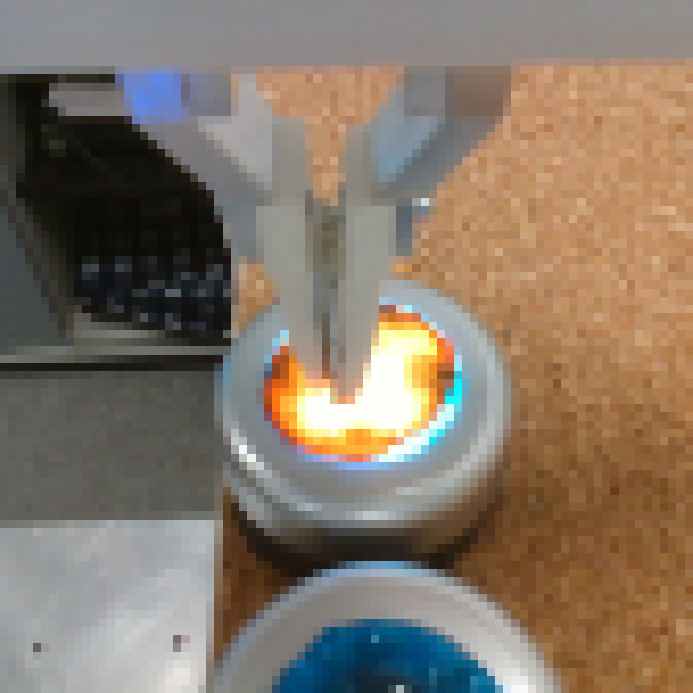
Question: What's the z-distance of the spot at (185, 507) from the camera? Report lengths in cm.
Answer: 163.3 cm.

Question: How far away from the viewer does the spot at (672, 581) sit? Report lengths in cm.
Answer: Estimated at 20.1 cm.

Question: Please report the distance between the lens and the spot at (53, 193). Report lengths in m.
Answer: That's 1.535 m.

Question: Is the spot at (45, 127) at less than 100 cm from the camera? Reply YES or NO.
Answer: NO

